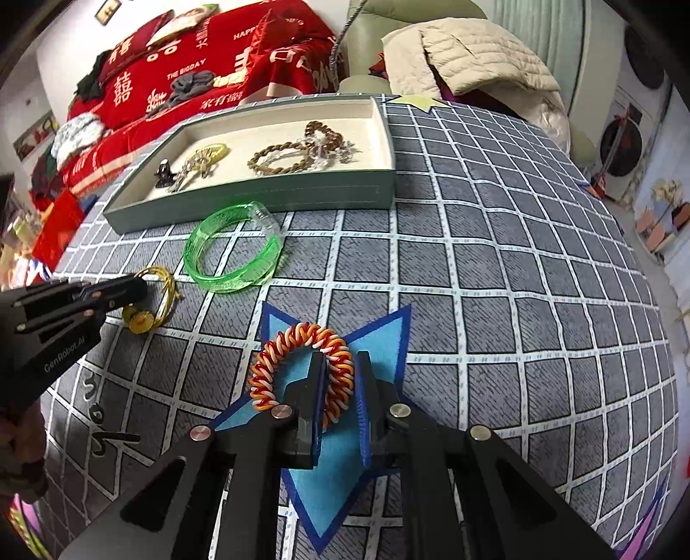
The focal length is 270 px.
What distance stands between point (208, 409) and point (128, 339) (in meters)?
0.091

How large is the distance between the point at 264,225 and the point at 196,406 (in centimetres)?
12.5

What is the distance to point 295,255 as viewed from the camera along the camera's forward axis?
0.575ft

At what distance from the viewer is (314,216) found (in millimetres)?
195

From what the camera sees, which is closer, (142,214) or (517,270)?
(517,270)

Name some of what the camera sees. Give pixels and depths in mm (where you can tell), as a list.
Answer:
- red-and-white coil band [272,364]
- blue star [337,474]: 104 mm

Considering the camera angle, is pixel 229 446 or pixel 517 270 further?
pixel 517 270

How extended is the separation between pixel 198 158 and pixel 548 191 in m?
0.399

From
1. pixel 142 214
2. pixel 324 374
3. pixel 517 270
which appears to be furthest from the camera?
pixel 142 214

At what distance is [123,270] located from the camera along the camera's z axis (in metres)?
0.186

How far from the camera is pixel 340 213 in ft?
0.642

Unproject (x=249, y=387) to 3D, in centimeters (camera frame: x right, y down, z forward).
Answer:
(-4.7, 4.9, 12.9)

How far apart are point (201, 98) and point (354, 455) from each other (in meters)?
1.359

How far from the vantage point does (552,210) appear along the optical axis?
19.4 cm

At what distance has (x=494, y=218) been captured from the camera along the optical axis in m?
0.186

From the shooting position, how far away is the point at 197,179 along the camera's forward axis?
0.242 metres

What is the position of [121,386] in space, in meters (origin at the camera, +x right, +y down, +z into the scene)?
(-0.148, 0.063, 0.129)

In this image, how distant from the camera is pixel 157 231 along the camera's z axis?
209 millimetres
